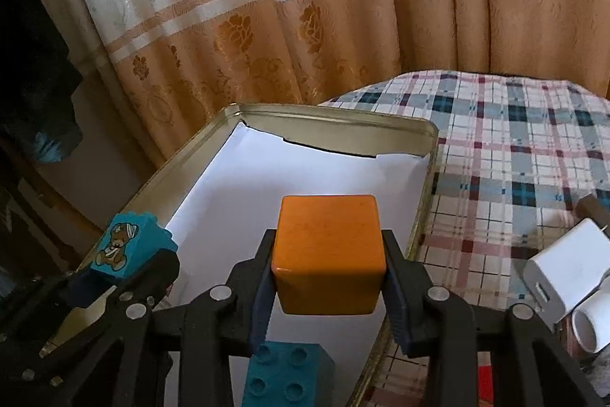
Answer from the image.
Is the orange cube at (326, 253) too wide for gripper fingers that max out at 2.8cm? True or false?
True
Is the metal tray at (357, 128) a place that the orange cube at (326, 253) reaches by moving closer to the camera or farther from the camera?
Farther
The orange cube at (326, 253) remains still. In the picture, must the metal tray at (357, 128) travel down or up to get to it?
Down
